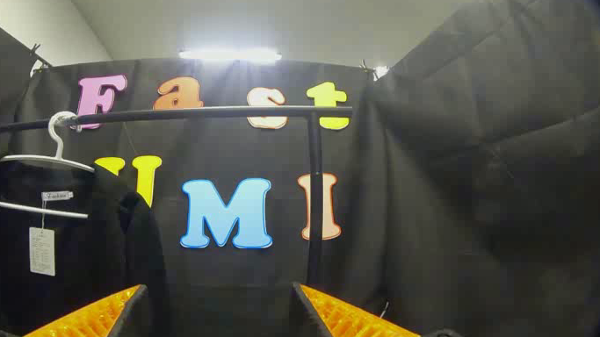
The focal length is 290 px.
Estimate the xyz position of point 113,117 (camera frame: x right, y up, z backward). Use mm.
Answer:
(-277, 93, -353)

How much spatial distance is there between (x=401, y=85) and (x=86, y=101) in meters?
1.389

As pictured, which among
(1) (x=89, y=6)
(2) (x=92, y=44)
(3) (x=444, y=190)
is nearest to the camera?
(3) (x=444, y=190)

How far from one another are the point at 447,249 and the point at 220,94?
1136mm

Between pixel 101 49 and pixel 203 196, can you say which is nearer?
pixel 203 196

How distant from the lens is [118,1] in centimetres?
179.1

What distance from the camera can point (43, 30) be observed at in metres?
1.324

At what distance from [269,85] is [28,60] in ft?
4.364

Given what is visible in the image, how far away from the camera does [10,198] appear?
0.250m

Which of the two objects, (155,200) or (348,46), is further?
(348,46)

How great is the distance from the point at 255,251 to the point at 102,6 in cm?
282.3

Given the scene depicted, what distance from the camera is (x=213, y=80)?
47.08 inches

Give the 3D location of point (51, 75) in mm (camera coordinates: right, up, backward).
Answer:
(-1231, 575, -952)

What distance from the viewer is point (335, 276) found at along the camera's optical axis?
102.8 centimetres

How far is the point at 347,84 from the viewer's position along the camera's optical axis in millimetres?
1330

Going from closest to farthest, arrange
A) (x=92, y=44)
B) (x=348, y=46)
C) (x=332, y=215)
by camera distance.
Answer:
(x=332, y=215)
(x=92, y=44)
(x=348, y=46)

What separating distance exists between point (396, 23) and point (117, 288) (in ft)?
10.764

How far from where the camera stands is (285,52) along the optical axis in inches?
118.95

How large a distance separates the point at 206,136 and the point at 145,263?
0.767 meters

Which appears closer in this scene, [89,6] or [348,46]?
[89,6]

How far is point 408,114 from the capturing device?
3.352 feet

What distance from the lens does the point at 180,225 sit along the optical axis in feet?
3.058

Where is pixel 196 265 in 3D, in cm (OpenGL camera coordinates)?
(-35.2, -39.8, -90.0)
